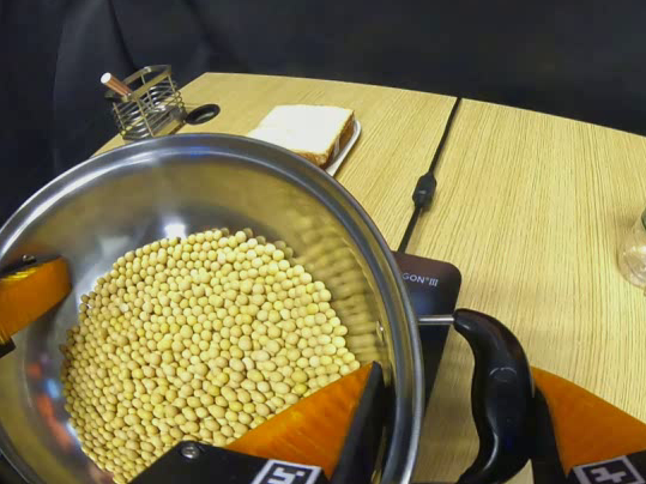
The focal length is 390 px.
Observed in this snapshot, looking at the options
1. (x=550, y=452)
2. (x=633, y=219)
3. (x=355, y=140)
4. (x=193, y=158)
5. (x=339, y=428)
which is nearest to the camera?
(x=550, y=452)

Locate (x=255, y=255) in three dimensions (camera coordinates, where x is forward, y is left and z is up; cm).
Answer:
(25.1, 4.5, -1.1)

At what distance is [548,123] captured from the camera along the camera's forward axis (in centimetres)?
42.6

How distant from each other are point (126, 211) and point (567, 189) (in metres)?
0.411

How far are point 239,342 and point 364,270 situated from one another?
10.6cm

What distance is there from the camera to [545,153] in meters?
0.382

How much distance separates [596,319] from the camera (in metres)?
0.243

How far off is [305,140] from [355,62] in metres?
0.282

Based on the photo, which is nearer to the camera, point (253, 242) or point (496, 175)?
point (253, 242)

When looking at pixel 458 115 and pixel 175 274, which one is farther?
pixel 458 115

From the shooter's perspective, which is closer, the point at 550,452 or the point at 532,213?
the point at 550,452

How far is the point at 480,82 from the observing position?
0.488 meters

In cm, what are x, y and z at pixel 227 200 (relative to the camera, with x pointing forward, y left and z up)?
(24.7, 6.4, 2.9)

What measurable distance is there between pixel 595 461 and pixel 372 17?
600 mm

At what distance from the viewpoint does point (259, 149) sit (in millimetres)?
206

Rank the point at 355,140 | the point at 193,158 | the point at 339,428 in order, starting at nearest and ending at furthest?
1. the point at 339,428
2. the point at 193,158
3. the point at 355,140

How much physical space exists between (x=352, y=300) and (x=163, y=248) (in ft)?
0.505

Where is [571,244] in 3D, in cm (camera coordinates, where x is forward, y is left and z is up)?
(29.5, -22.2, -0.7)

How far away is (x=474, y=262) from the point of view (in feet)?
0.998

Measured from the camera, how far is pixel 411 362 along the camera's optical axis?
121mm

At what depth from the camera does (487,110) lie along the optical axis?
46.2 cm

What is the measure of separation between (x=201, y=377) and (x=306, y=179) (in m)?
0.140

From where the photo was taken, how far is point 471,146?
0.408m
